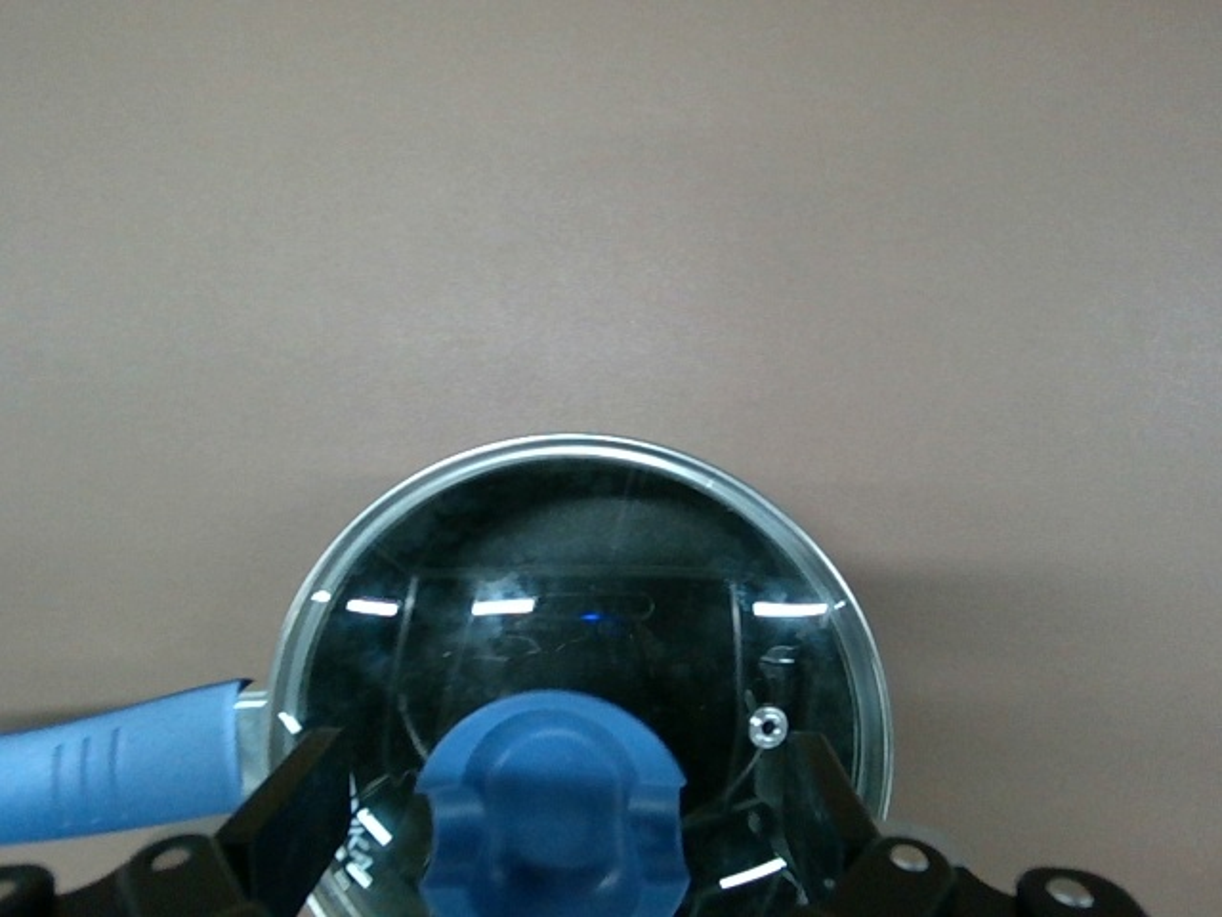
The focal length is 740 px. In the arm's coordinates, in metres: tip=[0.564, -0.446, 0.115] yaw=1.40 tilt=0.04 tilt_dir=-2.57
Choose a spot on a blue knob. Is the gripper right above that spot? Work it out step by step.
Blue knob: at (548, 803)
Going straight down, the gripper lands at: (570, 746)
Error right in the picture ≈ -0.004 m
Error up in the picture ≈ -0.010 m
Picture right, in the arm's axes = (cos(yaw), sin(yaw)) = (cos(1.40), sin(1.40)) = (0.170, 0.985)
Picture up, in the arm's axes = (-sin(yaw), cos(yaw)) = (-0.985, 0.170)
Move = error right · picture right + error up · picture up = -0.004 · (0.170, 0.985) + (-0.010) · (-0.985, 0.170) = (0.009, -0.006) m
Target = tip + move = (0.564, -0.446) + (0.009, -0.006) = (0.573, -0.452) m
Distance to move = √(0.009² + (-0.006)²) = 0.011 m
Lined up (within 0.02 m)? 0.011 < 0.02, so yes
